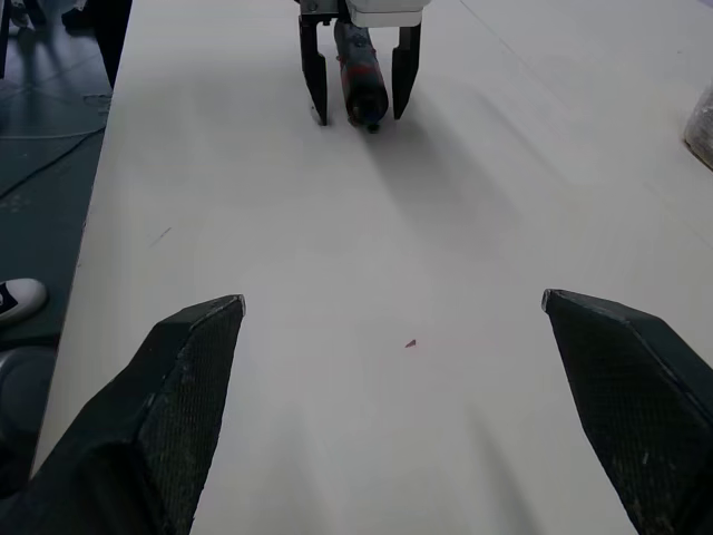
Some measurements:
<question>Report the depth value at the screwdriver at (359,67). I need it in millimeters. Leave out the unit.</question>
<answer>336</answer>
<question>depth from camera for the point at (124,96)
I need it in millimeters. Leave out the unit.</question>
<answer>339</answer>
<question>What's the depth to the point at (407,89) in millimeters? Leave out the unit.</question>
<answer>330</answer>
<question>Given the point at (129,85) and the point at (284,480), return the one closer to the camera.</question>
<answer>point at (284,480)</answer>
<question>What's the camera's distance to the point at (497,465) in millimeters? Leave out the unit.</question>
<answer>179</answer>
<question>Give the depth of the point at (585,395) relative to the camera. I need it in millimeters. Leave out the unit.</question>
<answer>85</answer>
